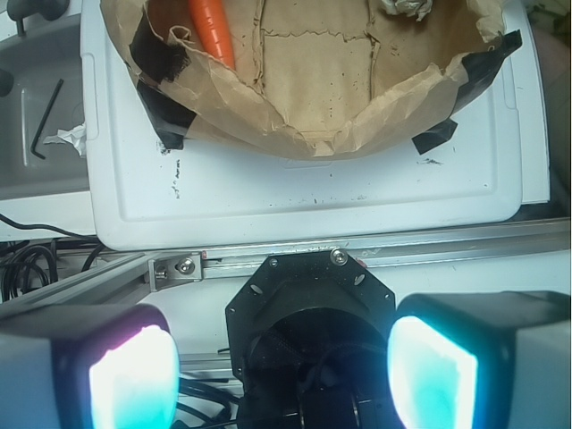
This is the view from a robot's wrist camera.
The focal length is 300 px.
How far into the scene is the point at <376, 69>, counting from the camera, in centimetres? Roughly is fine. The camera is 26 cm from the point at <376, 69>.
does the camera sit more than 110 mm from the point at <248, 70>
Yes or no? Yes
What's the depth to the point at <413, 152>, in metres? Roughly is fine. Roughly 0.27 m.
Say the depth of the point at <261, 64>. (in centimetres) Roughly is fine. Maybe 27 cm.
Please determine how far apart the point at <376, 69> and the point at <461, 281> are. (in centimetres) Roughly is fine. The distance is about 22 cm.
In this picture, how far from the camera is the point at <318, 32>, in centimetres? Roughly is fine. Maybe 26 cm.
